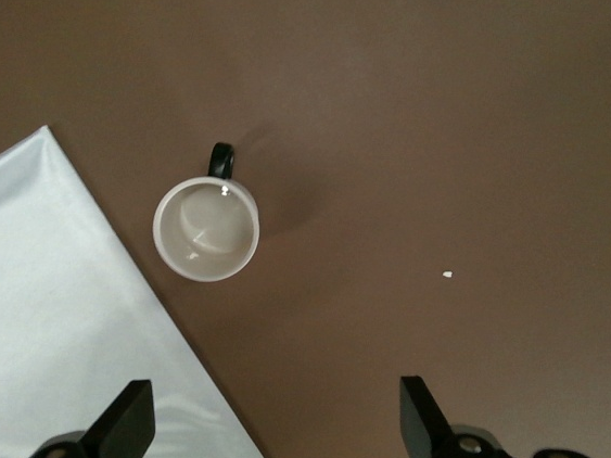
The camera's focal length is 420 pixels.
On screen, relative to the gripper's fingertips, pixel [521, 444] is lower.
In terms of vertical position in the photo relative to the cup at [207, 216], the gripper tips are further down.
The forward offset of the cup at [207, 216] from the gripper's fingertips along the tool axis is 30.7 cm.
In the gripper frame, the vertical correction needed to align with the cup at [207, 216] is 4.2 cm up.
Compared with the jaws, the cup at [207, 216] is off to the left.
